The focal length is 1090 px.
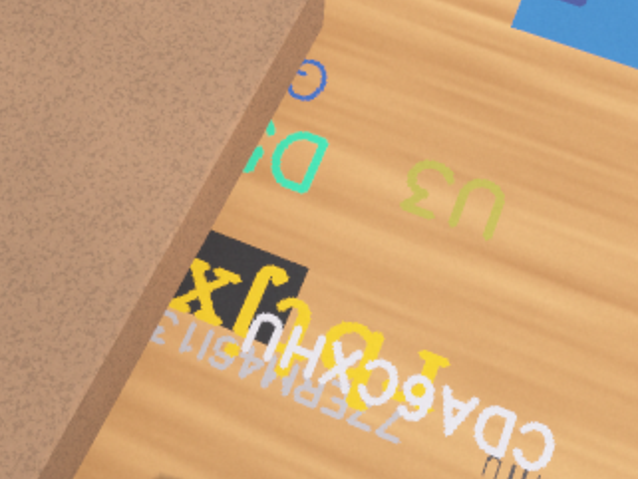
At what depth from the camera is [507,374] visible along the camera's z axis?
0.719 ft

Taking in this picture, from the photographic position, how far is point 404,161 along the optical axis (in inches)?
9.25

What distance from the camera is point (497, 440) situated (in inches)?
8.44

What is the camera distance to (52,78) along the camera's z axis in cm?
21.0

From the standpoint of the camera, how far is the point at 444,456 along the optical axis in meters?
0.213

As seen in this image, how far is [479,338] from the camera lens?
0.727 ft

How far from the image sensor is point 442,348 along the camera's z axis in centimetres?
22.0

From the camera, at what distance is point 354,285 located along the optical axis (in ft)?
0.736

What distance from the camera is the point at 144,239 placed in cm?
19.8
